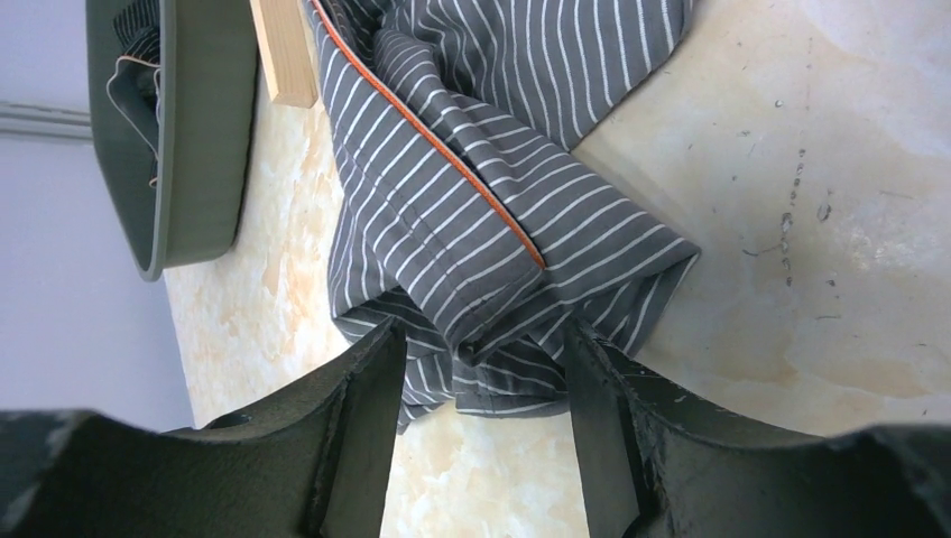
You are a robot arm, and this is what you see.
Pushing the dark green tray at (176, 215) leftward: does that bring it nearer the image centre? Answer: no
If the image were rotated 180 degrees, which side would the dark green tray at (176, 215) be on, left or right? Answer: right
